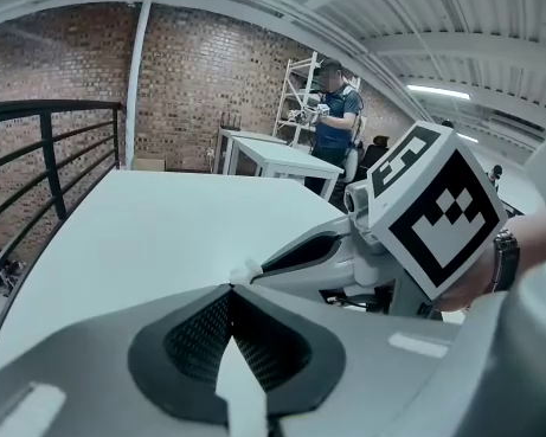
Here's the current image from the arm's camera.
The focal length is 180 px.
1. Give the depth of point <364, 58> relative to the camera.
2.484 metres
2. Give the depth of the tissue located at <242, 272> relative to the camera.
0.176 metres
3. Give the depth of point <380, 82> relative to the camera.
3.218 metres
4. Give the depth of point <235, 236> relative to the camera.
0.289 metres
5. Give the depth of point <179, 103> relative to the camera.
1.846 metres
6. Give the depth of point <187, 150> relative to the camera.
2.248 metres
